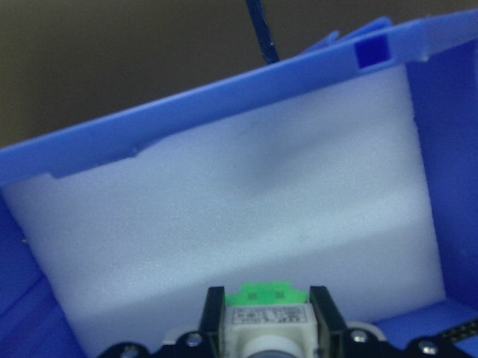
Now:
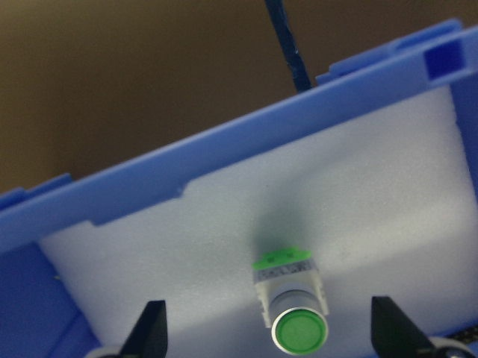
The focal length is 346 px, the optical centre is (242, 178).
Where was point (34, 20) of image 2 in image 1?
out of view
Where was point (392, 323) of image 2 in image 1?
on the gripper
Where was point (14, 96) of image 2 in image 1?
out of view
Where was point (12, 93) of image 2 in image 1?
out of view
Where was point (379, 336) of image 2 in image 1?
on the gripper
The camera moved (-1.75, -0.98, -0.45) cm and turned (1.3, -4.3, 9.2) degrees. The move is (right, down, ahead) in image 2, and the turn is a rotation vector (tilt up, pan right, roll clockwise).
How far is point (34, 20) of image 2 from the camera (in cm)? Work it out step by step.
Match in image 1: out of view, so can't triangulate
Depth ≈ 24.1 cm
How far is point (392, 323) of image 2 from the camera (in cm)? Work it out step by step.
Match in image 1: it moves with the camera, so can't triangulate
Depth ≈ 12.5 cm
